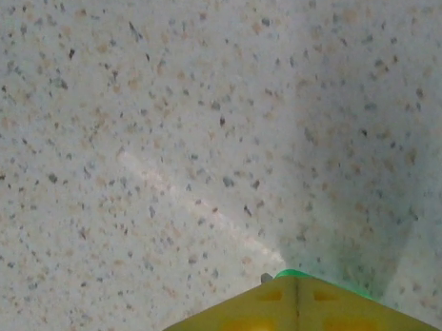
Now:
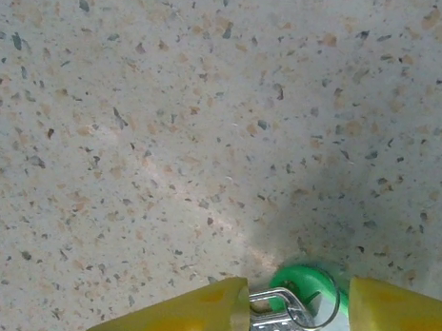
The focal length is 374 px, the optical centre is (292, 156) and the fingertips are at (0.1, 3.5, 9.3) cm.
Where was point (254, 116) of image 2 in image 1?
[258, 14]
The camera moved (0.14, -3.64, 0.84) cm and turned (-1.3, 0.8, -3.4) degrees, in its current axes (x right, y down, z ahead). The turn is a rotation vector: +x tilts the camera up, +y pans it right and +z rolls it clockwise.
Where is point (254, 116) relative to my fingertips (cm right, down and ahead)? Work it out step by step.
Same point in image 1: (258, 14)
Lens distortion: small
Without the rotation = (258, 14) rotated by (1.3, -0.8, 3.4) degrees = (261, 2)
Disparity in y = 2 - 116 = -114 px
Pixels from centre = 2 - 156 = -154 px
Depth = (focal length × move down - pixels from centre × move ahead) / disparity = (374 × (-3.64) - (-154) × 0.84) / (-114) = (-1361.36 - (-129.36)) / (-114) = -1232 / (-114) = 10.8 cm
Right of the camera = (x - centre x) × depth / focal length = (254 - 292) × 10.8 / 374 = -1.1 cm
Down from the camera = (y - centre y) × depth / focal length = (116 - 156) × 10.8 / 374 = -1.2 cm
From the fingertips = (right, down, depth) - fingertips = (-1.1, -1.2, 10.8) - (0.1, 3.5, 9.3) = (-1.2, -4.7, 1.5) cm
If I closed now, would that point be between the fingertips? no
